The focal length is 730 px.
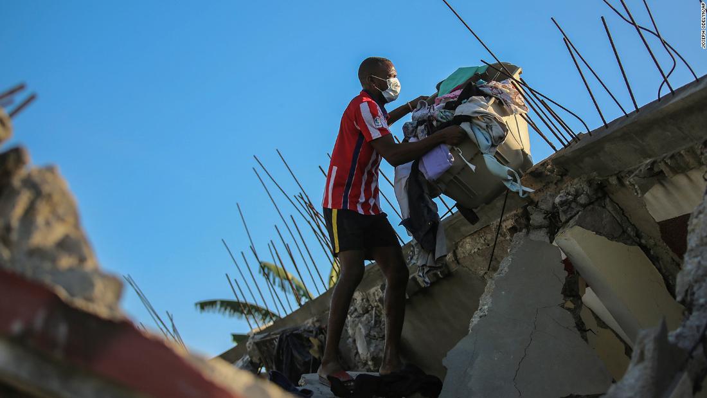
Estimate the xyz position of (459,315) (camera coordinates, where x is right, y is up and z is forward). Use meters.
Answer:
(0.62, -0.68, 4.25)

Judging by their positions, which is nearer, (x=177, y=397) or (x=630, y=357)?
(x=177, y=397)

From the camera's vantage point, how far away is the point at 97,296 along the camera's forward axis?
60.1 inches

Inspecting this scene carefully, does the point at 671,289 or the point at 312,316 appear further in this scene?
the point at 312,316

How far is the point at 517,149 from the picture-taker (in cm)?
384

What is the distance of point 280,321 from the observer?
572cm

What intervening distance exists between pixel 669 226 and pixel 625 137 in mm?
448

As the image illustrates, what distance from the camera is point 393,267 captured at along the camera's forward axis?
12.4 feet

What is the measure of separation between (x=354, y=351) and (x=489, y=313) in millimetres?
1316

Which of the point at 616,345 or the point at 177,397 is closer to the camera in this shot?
the point at 177,397

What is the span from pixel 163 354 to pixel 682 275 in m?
1.80

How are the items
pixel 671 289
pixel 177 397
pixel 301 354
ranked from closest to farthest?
pixel 177 397
pixel 671 289
pixel 301 354

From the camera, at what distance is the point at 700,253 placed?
8.02ft

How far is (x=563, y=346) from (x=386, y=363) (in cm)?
88

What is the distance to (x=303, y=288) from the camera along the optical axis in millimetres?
13930

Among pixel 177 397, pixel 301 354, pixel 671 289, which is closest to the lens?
pixel 177 397

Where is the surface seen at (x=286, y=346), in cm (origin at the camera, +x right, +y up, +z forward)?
(-45, -100, 495)

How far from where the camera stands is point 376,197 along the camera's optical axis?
3.87 metres

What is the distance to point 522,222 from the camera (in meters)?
3.88

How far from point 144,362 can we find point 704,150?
2.48 meters

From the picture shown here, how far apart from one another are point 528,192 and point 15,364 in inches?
112

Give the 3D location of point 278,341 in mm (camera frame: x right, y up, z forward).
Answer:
(-513, -978, 5008)

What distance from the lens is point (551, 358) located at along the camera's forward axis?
10.9 feet
